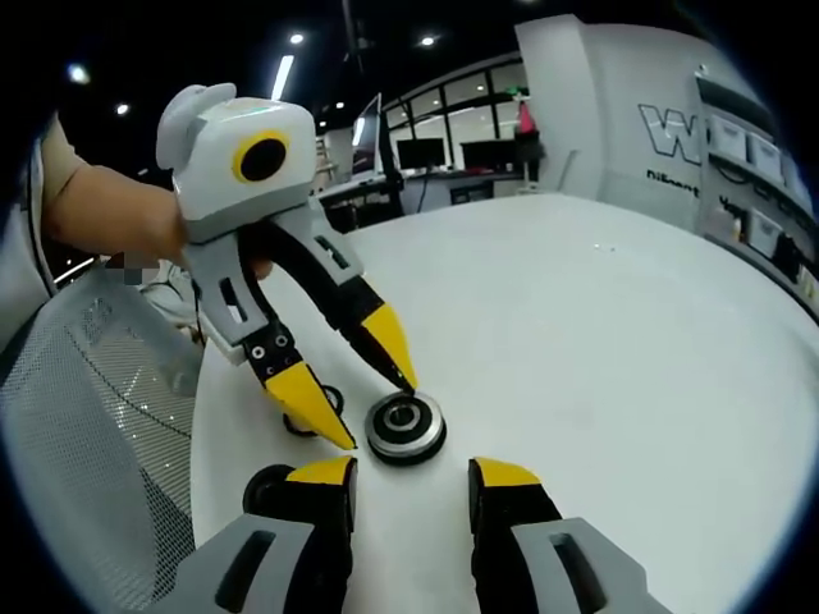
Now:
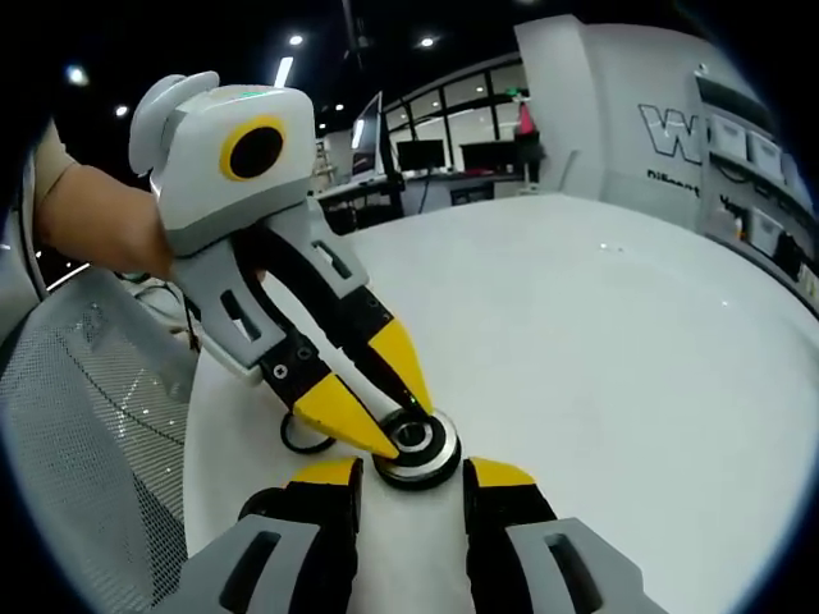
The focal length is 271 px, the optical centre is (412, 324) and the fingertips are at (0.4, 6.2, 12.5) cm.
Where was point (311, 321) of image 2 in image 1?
[312, 305]
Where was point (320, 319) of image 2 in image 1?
[320, 303]
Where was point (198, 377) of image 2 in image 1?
[204, 371]
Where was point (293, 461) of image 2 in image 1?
[293, 447]
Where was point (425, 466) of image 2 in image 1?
[413, 443]
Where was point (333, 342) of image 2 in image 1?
[331, 324]
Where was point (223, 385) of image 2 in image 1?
[227, 377]
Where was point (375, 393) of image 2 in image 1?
[369, 372]
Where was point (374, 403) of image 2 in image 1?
[367, 384]
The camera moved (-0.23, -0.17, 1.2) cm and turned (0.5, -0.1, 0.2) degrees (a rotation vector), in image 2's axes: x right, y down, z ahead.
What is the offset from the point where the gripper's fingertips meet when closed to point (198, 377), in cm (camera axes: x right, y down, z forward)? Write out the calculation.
In image 1: (204, 371)
Lens distortion: too large to triangulate
Depth ≈ 20.6 cm
Right of the camera ≈ -21.6 cm
Down from the camera ≈ 5.4 cm
Offset = (right, down, depth) − fingertips = (-21.6, 5.4, 20.6) − (0.4, 6.2, 12.5) = (-22.0, -0.8, 8.1) cm
Between the fingers? no
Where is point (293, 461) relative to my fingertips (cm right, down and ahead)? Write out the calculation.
In image 1: (293, 447)
Lens distortion: too large to triangulate
Depth ≈ 13.1 cm
Right of the camera ≈ -6.9 cm
Down from the camera ≈ 7.9 cm
Offset = (right, down, depth) − fingertips = (-6.9, 7.9, 13.1) − (0.4, 6.2, 12.5) = (-7.3, 1.7, 0.6) cm
Between the fingers? no
